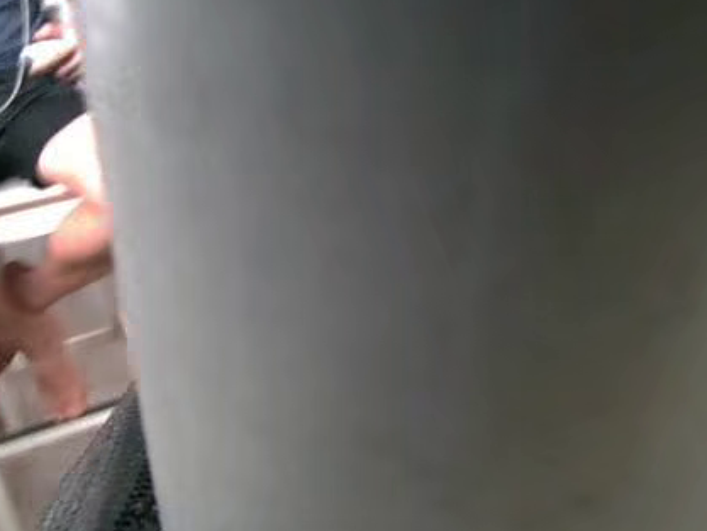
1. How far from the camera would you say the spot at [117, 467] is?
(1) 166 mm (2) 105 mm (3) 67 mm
(3)
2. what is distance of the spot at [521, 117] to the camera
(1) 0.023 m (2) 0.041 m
(2)
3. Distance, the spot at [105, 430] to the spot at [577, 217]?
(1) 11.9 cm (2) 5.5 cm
(2)
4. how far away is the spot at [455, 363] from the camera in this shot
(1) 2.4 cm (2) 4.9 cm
(2)
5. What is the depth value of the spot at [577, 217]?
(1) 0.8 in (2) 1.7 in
(2)
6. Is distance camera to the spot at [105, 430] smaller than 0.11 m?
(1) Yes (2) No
(1)
